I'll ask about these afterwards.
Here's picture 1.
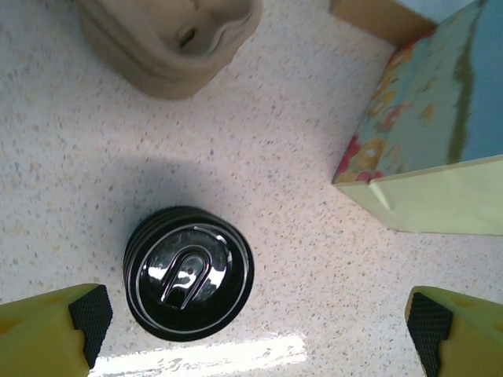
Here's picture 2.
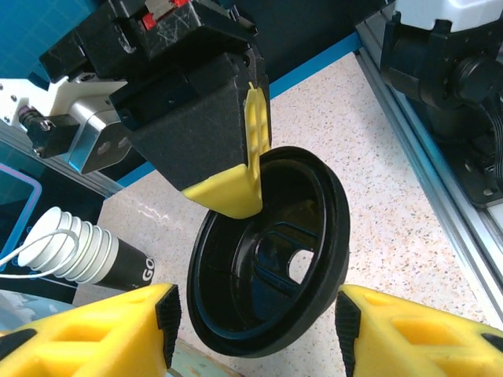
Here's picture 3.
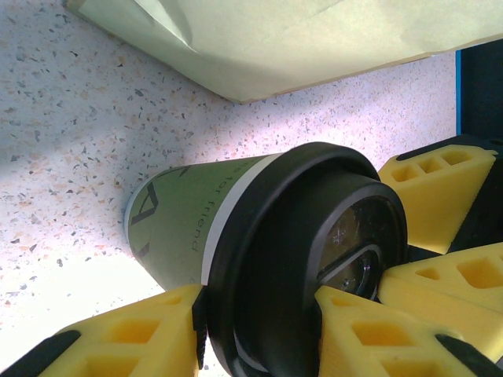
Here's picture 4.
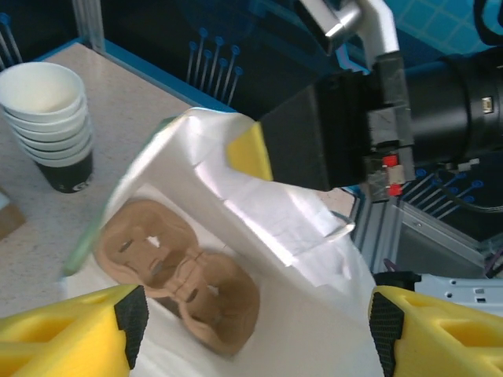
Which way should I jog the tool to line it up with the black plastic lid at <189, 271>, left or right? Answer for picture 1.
Left
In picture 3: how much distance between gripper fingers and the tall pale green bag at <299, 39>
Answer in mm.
100 mm
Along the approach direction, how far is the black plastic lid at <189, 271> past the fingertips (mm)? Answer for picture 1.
104 mm
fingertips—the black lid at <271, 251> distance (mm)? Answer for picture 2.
61 mm
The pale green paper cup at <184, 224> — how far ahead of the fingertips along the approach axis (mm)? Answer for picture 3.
25 mm
